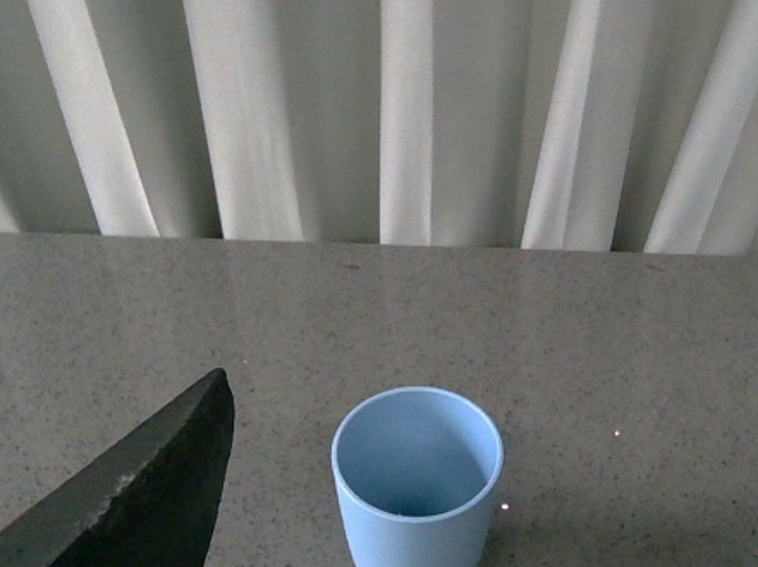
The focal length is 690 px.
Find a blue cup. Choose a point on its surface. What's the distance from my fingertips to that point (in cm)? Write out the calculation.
Where the fingertips would meet: at (507, 395), depth ≈ 10.2 cm
Blue cup: at (416, 454), depth ≈ 37.2 cm
Forward = object depth − fingertip depth = 37.2 − 10.2 = 27.0 cm
Right of the fingertips ≈ -2.5 cm
Down from the fingertips ≈ 8.9 cm
Distance = √(forward² + right² + down²) = √(27.0² + (-2.5)² + 8.9²) = 28.5 cm
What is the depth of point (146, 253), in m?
0.648
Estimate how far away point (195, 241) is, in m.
0.668
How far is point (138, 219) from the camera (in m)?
0.659
